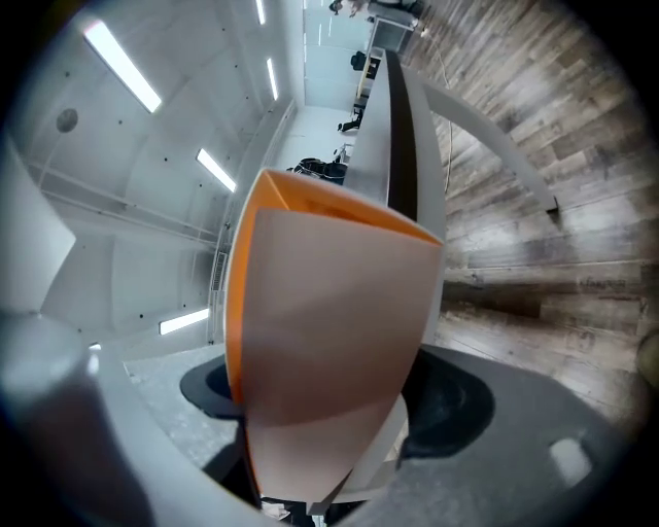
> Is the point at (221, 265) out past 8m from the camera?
no
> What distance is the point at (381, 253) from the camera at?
The point at (381, 253) appears at a camera distance of 0.11m.
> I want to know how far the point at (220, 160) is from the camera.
From the look of it, the point at (220, 160) is 3.04m from the camera.
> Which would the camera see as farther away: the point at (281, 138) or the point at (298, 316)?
Looking at the point at (281, 138) and the point at (298, 316), the one further back is the point at (281, 138).
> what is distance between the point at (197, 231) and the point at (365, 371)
As the crow flies, the point at (197, 231) to the point at (365, 371) is 4.06m.
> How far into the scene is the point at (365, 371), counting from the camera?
From the lens, the point at (365, 371) is about 0.10m away.
